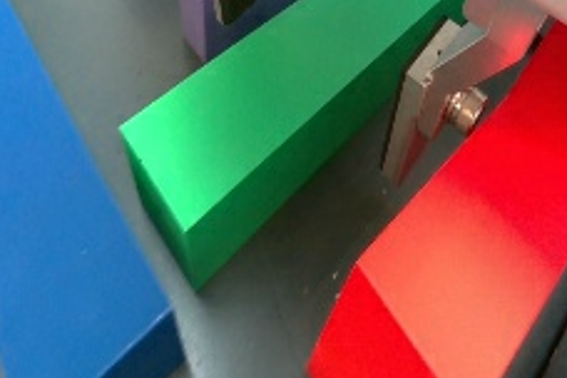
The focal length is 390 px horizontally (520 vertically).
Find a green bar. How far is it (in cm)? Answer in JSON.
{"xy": [220, 152], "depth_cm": 12.5}
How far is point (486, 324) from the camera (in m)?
0.08
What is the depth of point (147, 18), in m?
0.20
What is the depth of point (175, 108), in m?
0.13
